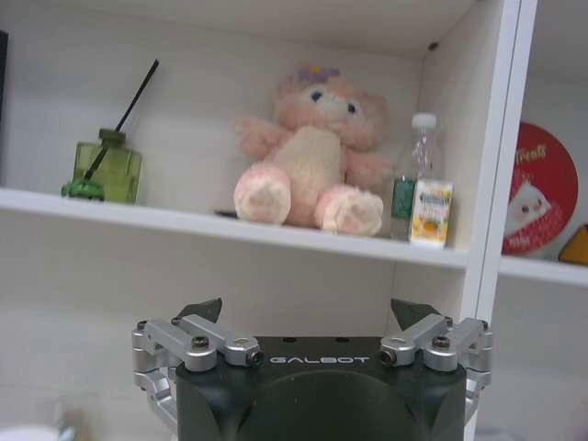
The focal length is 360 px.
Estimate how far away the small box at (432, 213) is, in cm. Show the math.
True span ≈ 4.1 cm
Edge pixels: (413, 211), (448, 215)
Span in the image = sqrt((448 - 413)^2 + (215 - 211)^2) = 35 px
Distance from the camera = focal length * true span / span in the image = 360 * 4.1 / 35 = 42.2 cm
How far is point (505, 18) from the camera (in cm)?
40.3
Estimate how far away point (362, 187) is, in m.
0.536
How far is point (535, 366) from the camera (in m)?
0.653
